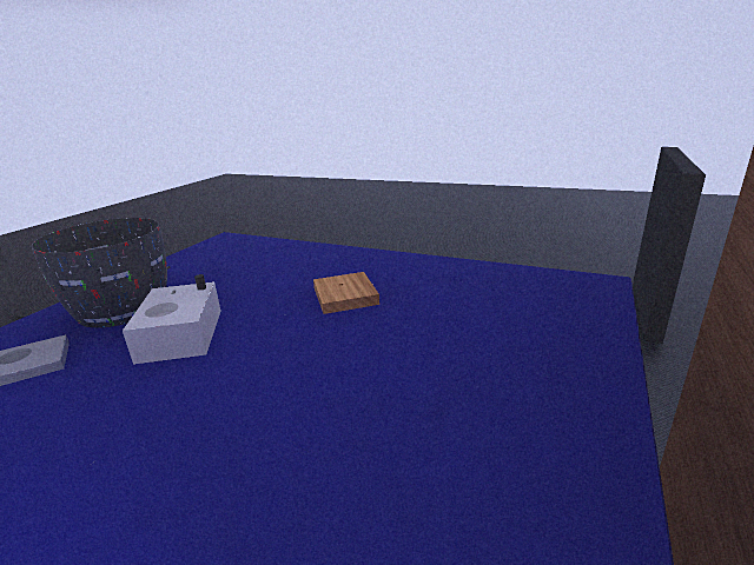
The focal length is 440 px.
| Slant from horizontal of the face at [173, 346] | 90 degrees |
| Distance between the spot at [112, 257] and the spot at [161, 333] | 142 millimetres |
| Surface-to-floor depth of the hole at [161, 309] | 13 millimetres |
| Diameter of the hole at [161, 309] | 40 millimetres |
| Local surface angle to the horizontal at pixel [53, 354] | 1 degree |
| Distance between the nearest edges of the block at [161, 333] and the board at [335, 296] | 145 millimetres |
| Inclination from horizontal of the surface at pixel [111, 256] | 89 degrees |
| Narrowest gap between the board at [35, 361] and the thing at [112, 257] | 34 millimetres |
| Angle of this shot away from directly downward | 66 degrees |
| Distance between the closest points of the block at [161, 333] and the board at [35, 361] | 83 millimetres |
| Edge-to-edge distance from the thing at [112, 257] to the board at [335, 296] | 224 millimetres |
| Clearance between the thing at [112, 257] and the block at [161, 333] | 10 millimetres |
